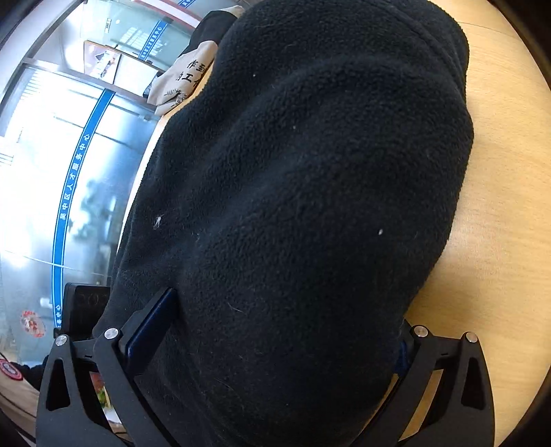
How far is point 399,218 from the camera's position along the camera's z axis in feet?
0.172

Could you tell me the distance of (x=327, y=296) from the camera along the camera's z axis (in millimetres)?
59

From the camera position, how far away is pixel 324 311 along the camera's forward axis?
0.195ft

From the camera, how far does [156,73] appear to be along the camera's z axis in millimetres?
2011
